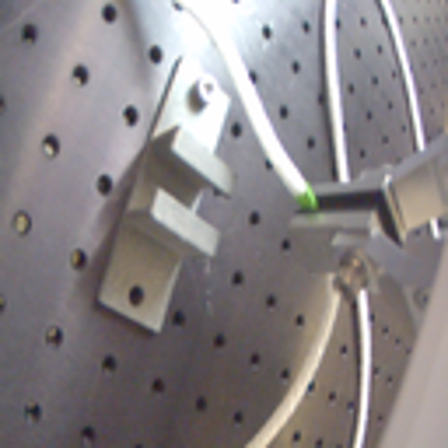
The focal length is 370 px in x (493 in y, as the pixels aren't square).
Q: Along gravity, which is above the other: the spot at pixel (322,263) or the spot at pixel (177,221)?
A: the spot at pixel (322,263)
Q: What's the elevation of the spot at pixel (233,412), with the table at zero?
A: 0.0 cm
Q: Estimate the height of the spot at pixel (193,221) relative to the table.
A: 2.8 cm
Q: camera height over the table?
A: 14.0 cm
